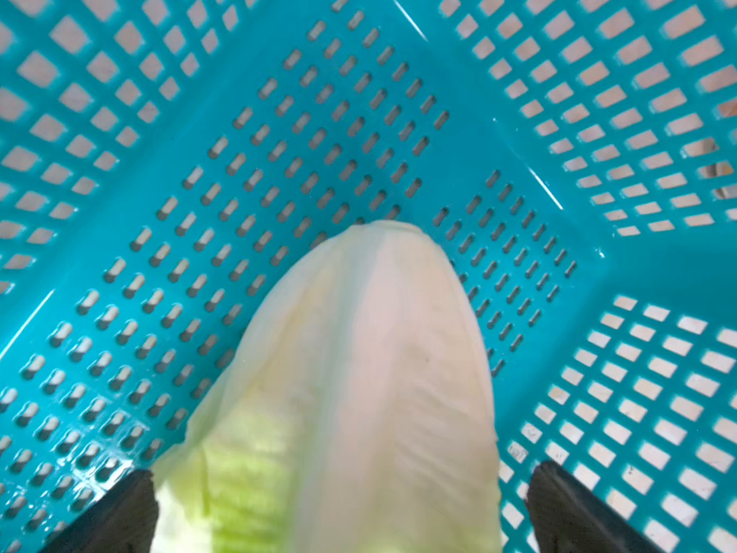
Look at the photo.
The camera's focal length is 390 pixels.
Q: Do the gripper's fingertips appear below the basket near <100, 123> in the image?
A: yes
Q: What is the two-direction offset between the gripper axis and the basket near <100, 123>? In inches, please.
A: left by 2.8 inches and up by 2.8 inches
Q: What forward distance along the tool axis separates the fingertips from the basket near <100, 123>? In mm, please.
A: approximately 62 millimetres
